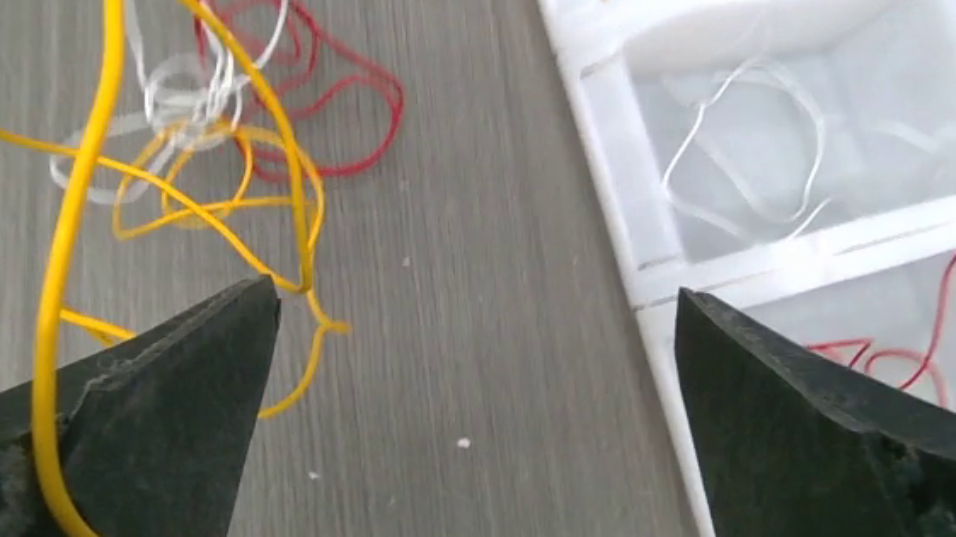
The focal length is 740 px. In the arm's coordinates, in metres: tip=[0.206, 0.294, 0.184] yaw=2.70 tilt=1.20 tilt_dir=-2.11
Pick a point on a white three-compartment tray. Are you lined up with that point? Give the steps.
White three-compartment tray: at (846, 178)
Spot straight below the gripper: (377, 377)
Error right in the image: about 0.241 m
Error up in the image: about 0.108 m
Image right, in the arm's axes = (cos(yaw), sin(yaw)) = (cos(2.70), sin(2.70)) = (-0.904, 0.427)
Image up, in the arm's axes = (-sin(yaw), cos(yaw)) = (-0.427, -0.904)
Move = error right * image right + error up * image up = 0.241 * (-0.904, 0.427) + 0.108 * (-0.427, -0.904) = (-0.264, 0.005) m
New position = tip + move = (0.206, 0.294) + (-0.264, 0.005) = (-0.058, 0.299) m
Length of the move = sqrt((-0.264)^2 + 0.005^2) = 0.264 m
Lined up (within 0.02 m)? 0.264 >= 0.02, so no
